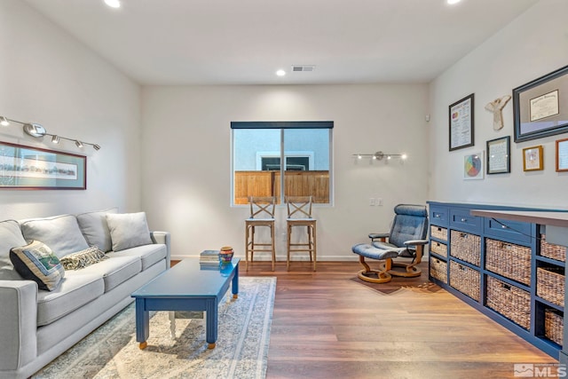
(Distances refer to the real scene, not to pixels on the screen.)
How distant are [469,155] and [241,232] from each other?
342 centimetres

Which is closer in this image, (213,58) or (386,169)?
(213,58)

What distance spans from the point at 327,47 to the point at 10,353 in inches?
149

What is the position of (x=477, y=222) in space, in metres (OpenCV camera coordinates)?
(1.93, 0.33, 2.74)

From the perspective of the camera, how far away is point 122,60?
3684mm

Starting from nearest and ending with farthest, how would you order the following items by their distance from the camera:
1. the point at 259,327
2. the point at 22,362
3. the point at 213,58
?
the point at 22,362
the point at 259,327
the point at 213,58

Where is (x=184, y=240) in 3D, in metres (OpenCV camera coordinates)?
(-1.66, 0.86, 4.57)

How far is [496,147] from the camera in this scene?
299cm

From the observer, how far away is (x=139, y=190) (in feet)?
15.0

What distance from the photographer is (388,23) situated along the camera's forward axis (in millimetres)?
2838

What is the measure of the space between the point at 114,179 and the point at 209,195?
4.51ft

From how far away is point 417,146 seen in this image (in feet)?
14.7

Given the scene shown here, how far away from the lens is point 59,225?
8.26 ft

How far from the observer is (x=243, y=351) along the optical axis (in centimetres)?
204

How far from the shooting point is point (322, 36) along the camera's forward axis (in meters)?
3.06

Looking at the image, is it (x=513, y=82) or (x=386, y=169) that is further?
(x=386, y=169)

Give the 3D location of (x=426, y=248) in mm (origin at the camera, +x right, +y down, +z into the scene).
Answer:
(2344, 979, 4527)

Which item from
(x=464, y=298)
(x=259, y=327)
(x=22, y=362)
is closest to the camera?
(x=22, y=362)

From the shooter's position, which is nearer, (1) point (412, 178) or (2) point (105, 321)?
(2) point (105, 321)

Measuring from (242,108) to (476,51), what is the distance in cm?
326

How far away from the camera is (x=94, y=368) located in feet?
5.97

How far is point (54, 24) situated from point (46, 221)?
2.06 metres

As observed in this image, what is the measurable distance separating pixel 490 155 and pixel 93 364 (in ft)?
13.5
